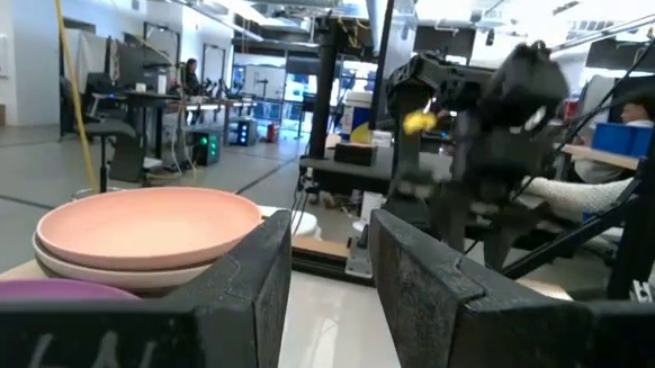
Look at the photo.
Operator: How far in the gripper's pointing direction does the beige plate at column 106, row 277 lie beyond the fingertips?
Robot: 12.0 centimeters forward.
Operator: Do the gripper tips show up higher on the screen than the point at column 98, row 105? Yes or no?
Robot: No.
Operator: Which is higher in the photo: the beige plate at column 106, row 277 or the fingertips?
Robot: The fingertips.
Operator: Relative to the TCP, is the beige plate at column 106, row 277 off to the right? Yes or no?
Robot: no
